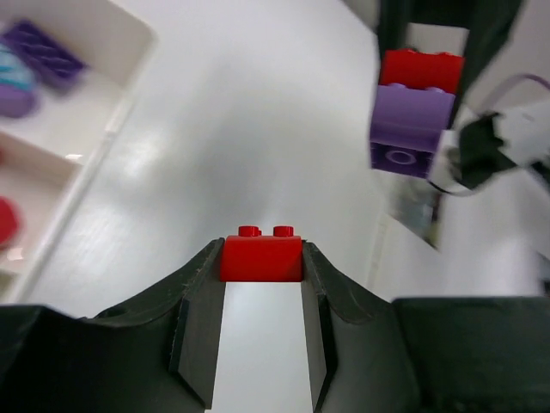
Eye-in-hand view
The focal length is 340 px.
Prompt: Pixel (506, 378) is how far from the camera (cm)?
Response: I'd say 2.9 centimeters.

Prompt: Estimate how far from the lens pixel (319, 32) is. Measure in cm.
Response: It's roughly 55.4 centimeters from the lens.

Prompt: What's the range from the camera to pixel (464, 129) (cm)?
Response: It's roughly 49.2 centimeters from the lens.

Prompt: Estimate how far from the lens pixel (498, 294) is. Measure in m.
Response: 0.655 meters, roughly.

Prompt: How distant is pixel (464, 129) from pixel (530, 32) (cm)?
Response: Around 29.9 centimeters, point to point.

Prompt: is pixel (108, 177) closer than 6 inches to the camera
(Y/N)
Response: N

